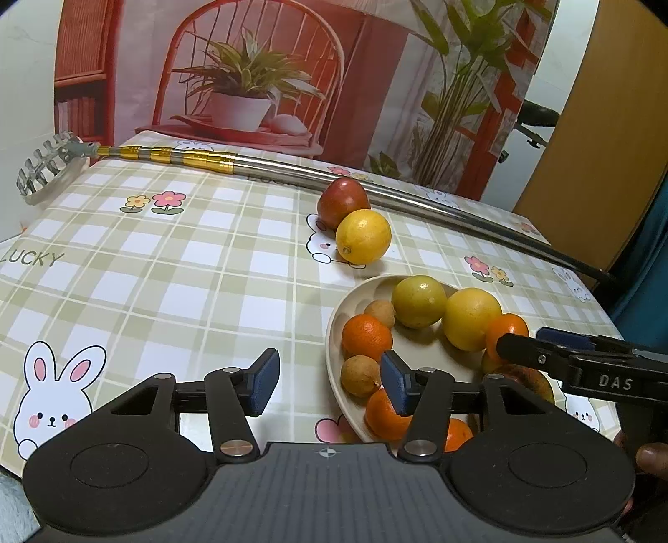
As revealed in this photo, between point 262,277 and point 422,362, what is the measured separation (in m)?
0.15

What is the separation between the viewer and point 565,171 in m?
0.54

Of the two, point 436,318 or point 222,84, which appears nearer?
point 436,318

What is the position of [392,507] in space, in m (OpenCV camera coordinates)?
(0.012, 0.039, 0.042)

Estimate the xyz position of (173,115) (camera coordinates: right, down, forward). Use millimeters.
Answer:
(-348, -377, 571)

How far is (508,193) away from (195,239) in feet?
3.75

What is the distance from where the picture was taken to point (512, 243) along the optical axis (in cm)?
45.9

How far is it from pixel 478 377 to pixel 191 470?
0.794 ft

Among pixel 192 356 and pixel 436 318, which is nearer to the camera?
pixel 192 356

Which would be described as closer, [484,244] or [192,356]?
[192,356]

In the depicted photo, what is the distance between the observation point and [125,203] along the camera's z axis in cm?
28.9

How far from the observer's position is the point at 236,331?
0.710ft

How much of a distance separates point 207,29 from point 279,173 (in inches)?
16.64

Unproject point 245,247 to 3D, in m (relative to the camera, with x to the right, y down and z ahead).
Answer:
(-0.077, -0.033, 0.289)

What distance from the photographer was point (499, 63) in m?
0.54

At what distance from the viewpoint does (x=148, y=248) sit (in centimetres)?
25.2

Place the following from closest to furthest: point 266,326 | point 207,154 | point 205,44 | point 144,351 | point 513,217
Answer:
point 144,351 → point 266,326 → point 207,154 → point 205,44 → point 513,217

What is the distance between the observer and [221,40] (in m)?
0.47

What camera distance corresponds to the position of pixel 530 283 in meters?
0.39

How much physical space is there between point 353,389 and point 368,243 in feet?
0.48

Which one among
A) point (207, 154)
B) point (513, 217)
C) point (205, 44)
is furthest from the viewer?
point (513, 217)

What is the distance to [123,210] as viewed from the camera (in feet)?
0.92

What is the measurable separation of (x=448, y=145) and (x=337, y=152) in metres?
0.29
